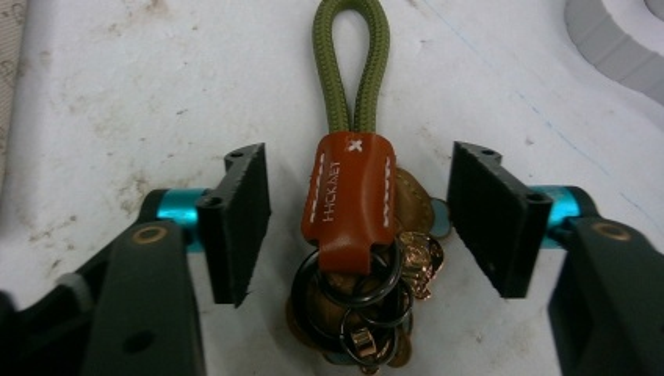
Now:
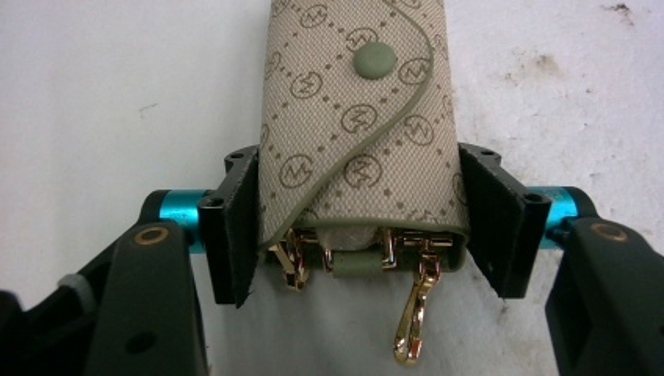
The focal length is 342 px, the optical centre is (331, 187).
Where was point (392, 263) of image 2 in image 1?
moved
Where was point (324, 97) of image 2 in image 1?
out of view
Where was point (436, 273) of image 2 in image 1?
moved
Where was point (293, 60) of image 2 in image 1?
out of view
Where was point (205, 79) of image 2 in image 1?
out of view
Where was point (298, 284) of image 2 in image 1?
moved
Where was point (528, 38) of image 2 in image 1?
out of view
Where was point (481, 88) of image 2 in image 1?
[81, 45]
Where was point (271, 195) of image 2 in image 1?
moved
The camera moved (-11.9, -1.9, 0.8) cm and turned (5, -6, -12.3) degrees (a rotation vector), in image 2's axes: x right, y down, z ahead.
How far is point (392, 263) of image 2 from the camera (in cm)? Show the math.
In image 1: it moved, so can't triangulate
Estimated depth ≈ 8.4 cm
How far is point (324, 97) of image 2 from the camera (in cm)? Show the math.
In image 1: out of view, so can't triangulate
Estimated depth ≈ 8.7 cm
